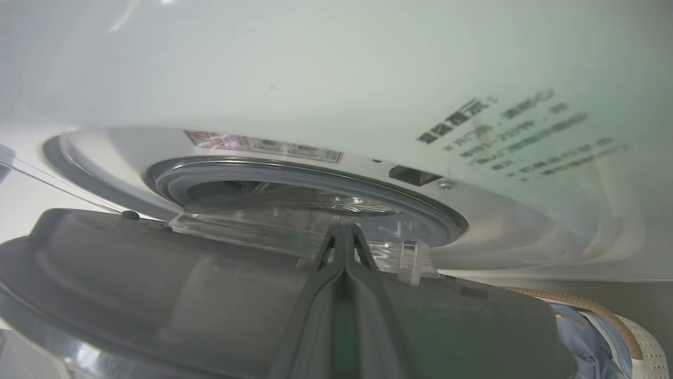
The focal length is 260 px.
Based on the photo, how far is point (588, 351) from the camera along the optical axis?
309 millimetres

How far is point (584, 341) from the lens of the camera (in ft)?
1.045

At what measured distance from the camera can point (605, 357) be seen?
29.6 centimetres

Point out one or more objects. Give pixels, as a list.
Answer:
- gasket [315, 172]
